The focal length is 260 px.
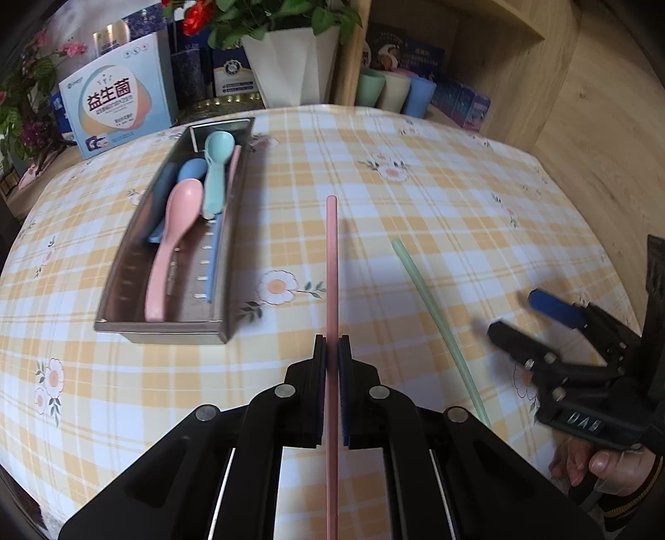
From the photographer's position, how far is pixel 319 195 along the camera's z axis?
0.25 m

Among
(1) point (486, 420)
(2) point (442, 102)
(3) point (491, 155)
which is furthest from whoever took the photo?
(2) point (442, 102)

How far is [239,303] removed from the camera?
0.586 feet

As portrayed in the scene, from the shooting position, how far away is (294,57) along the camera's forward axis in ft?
0.96

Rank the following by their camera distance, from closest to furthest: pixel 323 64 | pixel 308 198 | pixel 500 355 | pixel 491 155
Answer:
1. pixel 500 355
2. pixel 308 198
3. pixel 323 64
4. pixel 491 155

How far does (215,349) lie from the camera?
0.16 metres

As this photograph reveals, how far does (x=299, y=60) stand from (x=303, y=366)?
17.07 inches

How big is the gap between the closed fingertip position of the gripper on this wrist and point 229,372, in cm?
7.5

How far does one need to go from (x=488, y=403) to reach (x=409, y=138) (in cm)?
40.1

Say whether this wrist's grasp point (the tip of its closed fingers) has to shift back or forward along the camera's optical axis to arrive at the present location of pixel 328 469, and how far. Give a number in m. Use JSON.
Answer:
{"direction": "back", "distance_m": 0.024}

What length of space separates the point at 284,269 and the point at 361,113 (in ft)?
1.13

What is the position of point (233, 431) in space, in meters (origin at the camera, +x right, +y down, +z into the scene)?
(-0.031, 0.049, 0.066)

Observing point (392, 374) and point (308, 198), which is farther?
point (308, 198)

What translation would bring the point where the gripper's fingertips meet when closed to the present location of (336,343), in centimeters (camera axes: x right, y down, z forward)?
(0.3, 0.0, -0.2)

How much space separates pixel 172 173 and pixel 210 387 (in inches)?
8.83

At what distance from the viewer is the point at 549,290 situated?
21.4 cm

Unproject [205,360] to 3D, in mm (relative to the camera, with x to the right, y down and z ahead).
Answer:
(-85, 57, 152)

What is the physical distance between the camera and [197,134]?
0.27 m

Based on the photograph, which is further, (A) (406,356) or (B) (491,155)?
(B) (491,155)

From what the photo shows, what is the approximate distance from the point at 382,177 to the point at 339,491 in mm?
309

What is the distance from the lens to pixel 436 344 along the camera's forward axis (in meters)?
0.17

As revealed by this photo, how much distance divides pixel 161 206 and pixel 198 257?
0.08m

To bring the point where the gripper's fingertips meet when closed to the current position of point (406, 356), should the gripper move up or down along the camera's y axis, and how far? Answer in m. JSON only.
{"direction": "down", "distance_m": 0.021}

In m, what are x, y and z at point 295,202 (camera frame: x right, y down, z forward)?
(-0.035, -0.074, 0.245)

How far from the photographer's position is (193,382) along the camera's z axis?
142mm

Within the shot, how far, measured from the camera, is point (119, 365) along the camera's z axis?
0.14m

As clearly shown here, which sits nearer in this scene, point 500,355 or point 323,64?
point 500,355
